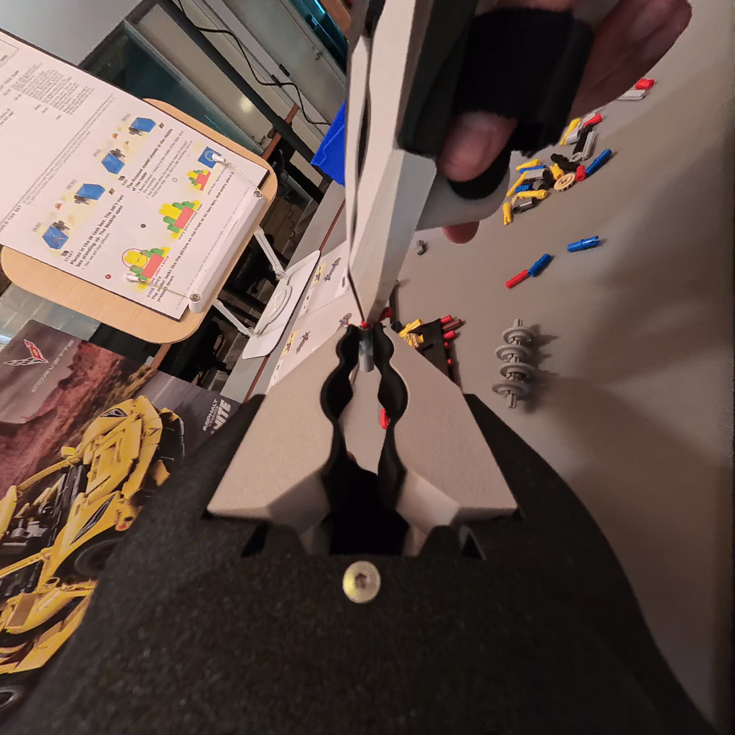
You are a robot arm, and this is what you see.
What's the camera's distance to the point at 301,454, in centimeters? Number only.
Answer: 7.6
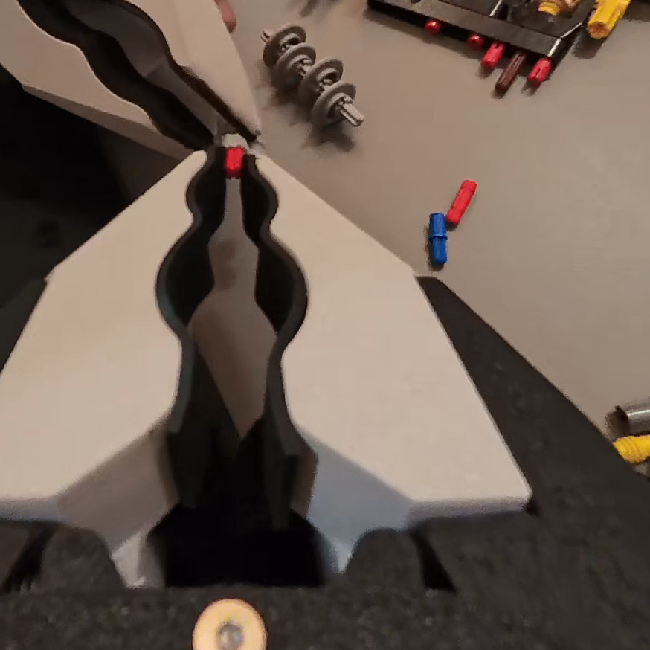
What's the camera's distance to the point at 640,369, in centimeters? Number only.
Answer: 17.7
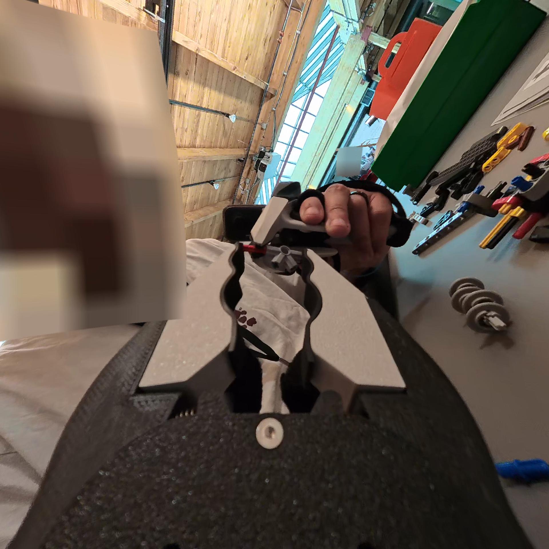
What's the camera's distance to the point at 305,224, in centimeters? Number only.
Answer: 17.0
